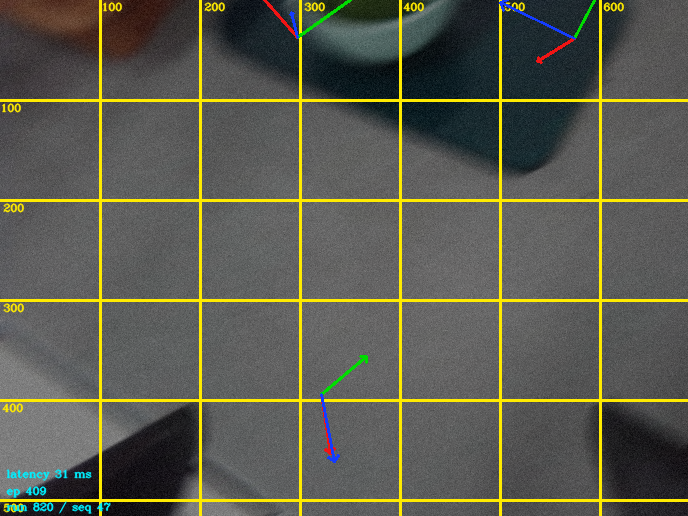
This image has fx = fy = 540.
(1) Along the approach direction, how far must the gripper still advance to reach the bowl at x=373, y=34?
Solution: Approximately 26 centimetres
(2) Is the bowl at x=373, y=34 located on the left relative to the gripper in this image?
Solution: Yes
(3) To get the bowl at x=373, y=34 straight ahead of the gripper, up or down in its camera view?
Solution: Up
